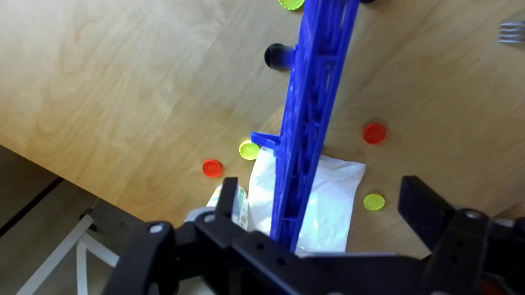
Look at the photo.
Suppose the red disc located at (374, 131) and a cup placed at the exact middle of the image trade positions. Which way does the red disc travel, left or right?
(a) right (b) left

b

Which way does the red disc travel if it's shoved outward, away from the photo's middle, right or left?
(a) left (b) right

b

